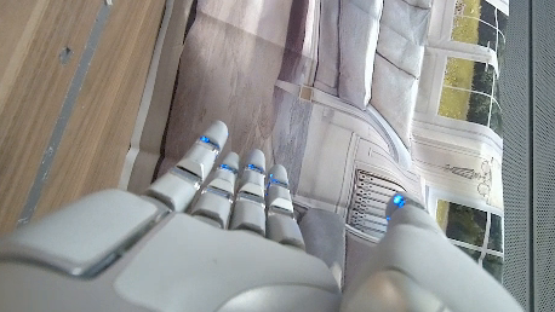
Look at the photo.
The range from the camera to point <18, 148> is 0.23m.
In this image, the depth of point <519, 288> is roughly 1.11m.
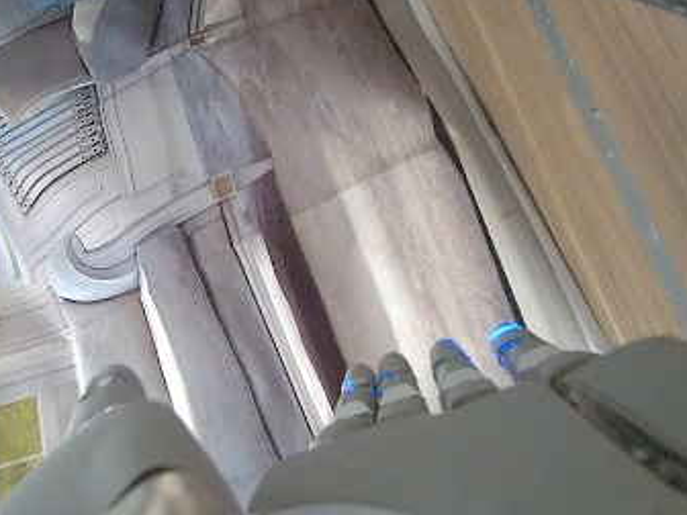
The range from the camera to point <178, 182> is 0.50m.
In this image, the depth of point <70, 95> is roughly 0.56m.
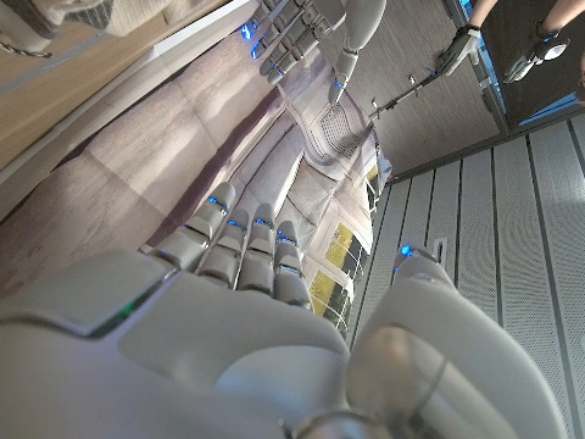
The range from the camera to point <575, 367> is 0.96m.
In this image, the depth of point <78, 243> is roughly 0.44m.
